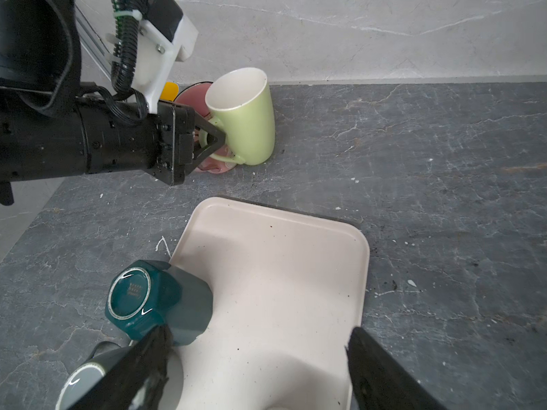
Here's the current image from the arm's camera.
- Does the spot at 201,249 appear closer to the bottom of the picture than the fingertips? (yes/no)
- no
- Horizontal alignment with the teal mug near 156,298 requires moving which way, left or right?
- left
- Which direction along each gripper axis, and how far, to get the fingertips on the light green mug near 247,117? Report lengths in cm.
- left 0.9 cm, up 5.1 cm and forward 23.2 cm
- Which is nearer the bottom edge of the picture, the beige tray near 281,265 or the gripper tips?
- the gripper tips
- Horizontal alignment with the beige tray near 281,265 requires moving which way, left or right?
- right
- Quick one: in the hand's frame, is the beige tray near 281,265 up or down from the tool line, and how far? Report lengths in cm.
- down 12.5 cm
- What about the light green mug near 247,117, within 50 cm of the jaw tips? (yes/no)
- yes
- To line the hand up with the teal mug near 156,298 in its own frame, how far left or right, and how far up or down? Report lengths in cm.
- left 9.6 cm and down 9.0 cm
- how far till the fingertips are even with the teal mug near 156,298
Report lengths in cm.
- 10.2 cm
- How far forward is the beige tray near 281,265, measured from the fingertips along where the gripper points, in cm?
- 18.5 cm
